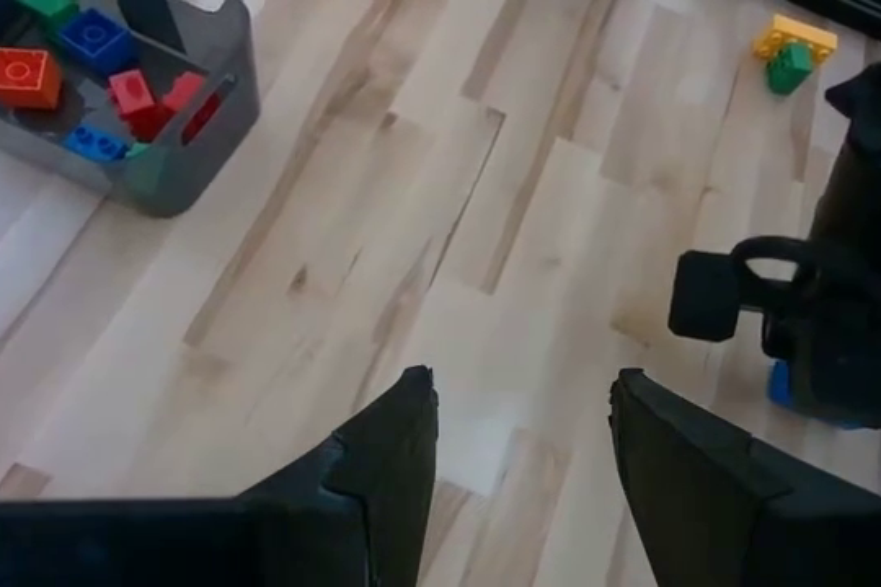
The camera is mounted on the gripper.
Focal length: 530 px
**Question:** In this wrist camera shot, should the orange block at (25, 75) be moved to the right or to the left to line up with the gripper? Return JSON.
**Answer:** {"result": "right"}

**Question:** Is the blue block at (98, 39) to the right of the tool center point of the end effector? Return JSON.
**Answer:** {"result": false}

**Question:** Retreating from the orange block at (25, 75): gripper down or up in the image? Return JSON.
**Answer:** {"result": "down"}

